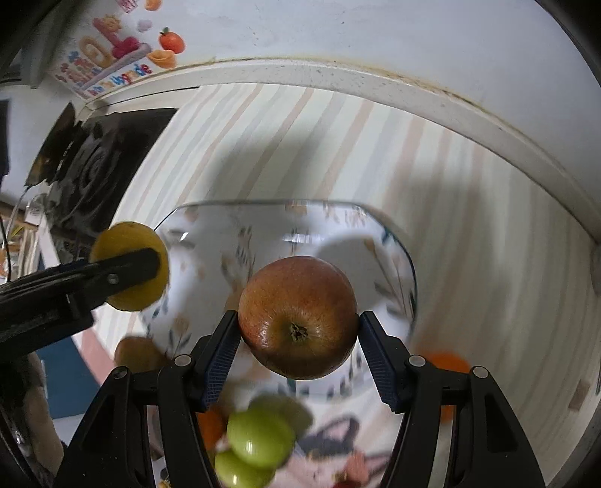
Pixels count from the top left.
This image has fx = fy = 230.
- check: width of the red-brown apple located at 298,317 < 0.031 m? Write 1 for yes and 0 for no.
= 0
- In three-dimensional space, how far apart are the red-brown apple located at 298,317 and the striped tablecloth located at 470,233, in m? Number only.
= 0.195
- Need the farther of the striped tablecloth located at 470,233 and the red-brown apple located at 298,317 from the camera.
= striped tablecloth
